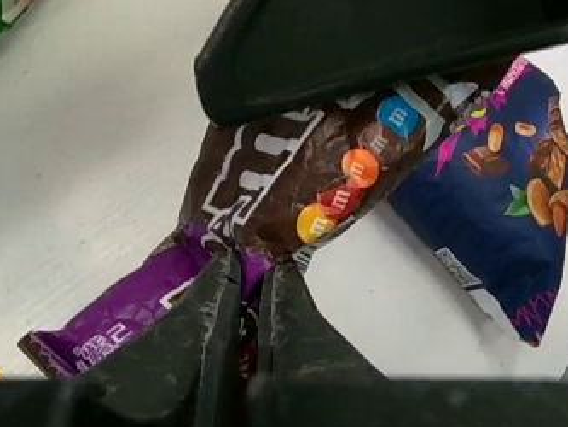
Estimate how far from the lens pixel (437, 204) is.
Looking through the camera, pixel (437, 204) is about 40.0 centimeters away.
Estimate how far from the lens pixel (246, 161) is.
Looking through the camera, pixel (246, 161) is about 14.3 centimeters away.
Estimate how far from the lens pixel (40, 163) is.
Looking through the camera, pixel (40, 163) is about 32.8 centimeters away.
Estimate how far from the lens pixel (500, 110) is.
Looking through the camera, pixel (500, 110) is about 41.6 centimeters away.
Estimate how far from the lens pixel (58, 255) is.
Looking through the camera, pixel (58, 255) is about 31.6 centimeters away.
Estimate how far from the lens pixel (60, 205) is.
Looking through the camera, pixel (60, 205) is about 32.5 centimeters away.
